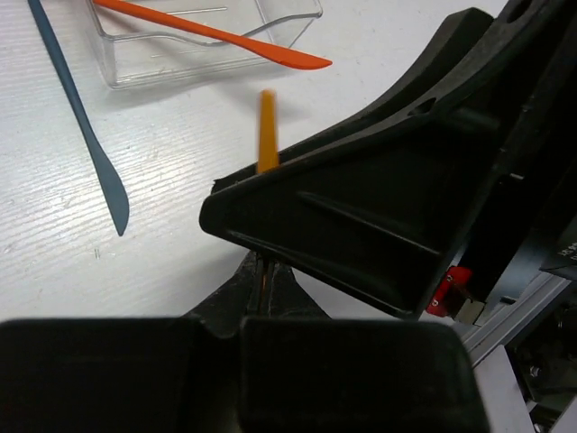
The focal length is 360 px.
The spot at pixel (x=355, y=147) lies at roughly 11 centimetres from the camera.
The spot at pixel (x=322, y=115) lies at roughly 33 centimetres from the camera.
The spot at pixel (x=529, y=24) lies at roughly 8 centimetres from the camera.
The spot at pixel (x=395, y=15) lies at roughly 39 centimetres from the camera.
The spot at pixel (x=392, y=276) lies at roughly 12 centimetres from the camera.
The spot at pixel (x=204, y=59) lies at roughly 29 centimetres from the camera.
